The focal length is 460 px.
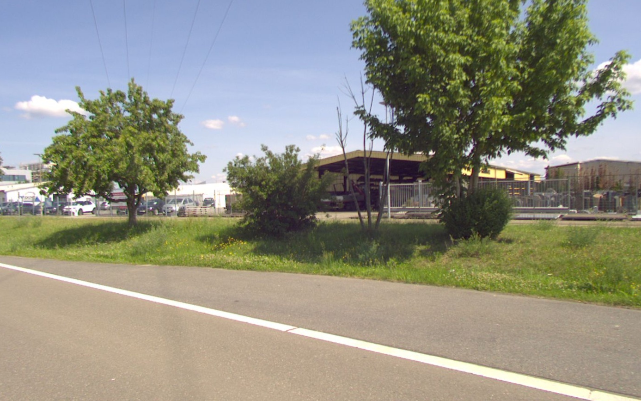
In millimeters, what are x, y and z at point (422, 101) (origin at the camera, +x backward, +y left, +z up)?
(-9966, -2168, 2053)

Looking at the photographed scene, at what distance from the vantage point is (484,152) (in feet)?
38.5

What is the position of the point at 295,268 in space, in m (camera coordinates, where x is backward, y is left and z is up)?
(-10.85, 0.60, -1.55)

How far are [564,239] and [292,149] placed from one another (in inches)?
312

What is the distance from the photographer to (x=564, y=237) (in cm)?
1171

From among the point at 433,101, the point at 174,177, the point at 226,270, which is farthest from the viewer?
the point at 174,177

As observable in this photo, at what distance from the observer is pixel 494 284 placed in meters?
8.47

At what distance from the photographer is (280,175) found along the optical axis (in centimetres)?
1414

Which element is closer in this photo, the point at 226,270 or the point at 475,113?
the point at 475,113

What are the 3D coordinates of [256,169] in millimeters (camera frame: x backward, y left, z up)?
(-14108, 1984, 912)

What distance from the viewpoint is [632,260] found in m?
8.78

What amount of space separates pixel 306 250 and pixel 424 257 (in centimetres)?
326

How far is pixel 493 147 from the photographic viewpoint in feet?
36.5

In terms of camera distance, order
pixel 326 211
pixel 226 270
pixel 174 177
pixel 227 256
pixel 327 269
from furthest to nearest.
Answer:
1. pixel 174 177
2. pixel 326 211
3. pixel 227 256
4. pixel 226 270
5. pixel 327 269

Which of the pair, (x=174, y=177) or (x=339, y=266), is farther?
(x=174, y=177)

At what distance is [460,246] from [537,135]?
3.10 m

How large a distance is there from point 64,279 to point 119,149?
8.24 metres

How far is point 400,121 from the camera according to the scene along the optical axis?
13833mm

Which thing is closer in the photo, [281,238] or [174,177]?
[281,238]

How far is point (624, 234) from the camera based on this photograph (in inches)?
450

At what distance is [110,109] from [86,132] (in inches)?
49.3

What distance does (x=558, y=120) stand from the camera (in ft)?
35.2

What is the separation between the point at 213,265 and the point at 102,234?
29.2ft
